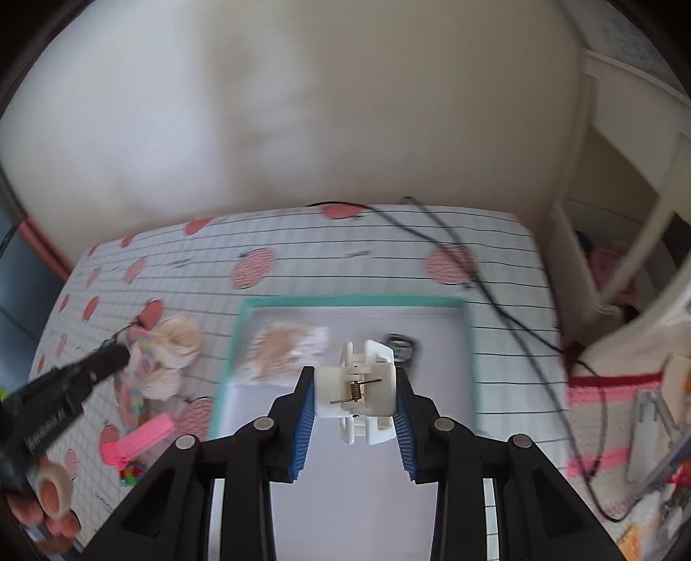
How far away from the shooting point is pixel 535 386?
204 millimetres

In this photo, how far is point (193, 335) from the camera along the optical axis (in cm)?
28.4

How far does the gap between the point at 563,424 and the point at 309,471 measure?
24.6 centimetres

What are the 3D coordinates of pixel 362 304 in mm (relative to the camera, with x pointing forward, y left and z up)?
(262, -12, 1)

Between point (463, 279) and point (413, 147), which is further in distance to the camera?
point (413, 147)

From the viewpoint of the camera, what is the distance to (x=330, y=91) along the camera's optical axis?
0.929 ft

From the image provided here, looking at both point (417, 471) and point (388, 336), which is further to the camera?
point (388, 336)

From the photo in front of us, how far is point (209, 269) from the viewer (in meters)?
0.360

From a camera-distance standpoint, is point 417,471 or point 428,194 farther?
point 428,194

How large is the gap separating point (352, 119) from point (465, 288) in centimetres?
28.5

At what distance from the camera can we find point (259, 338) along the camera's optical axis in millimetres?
250

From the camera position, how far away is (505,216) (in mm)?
325

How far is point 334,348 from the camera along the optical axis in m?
0.259

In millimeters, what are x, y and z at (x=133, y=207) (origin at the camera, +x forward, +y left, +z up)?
(504, 592, 266)

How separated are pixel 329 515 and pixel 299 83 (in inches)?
19.97

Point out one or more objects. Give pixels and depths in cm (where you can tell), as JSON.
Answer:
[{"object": "black clip", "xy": [404, 345], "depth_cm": 22.0}, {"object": "pink clip", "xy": [138, 440]}, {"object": "black cable", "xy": [536, 334]}, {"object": "braid", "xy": [138, 371], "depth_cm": 23.4}, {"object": "tray floor", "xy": [346, 466], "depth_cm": 19.8}]

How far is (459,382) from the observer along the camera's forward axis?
220 millimetres

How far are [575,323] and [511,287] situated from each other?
135mm
